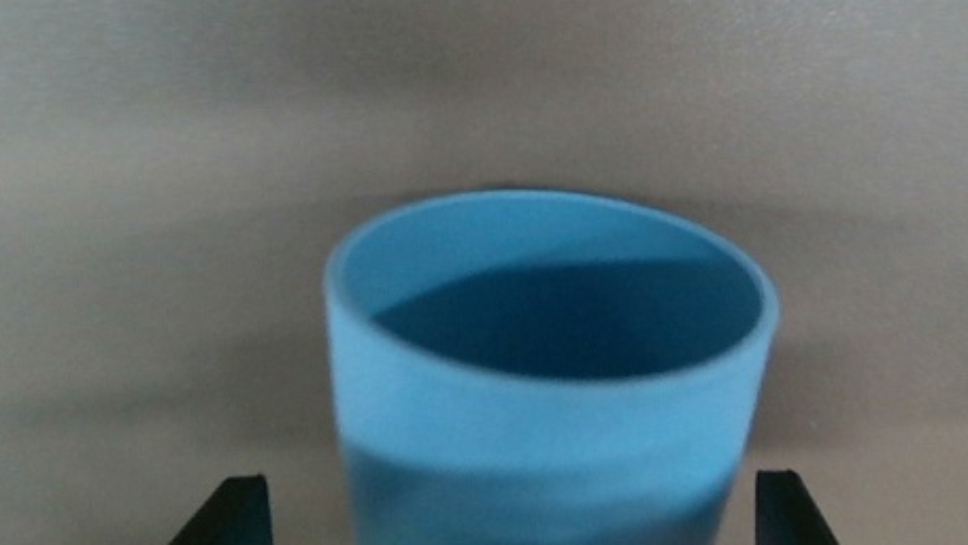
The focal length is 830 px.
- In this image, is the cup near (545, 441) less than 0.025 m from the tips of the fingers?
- no
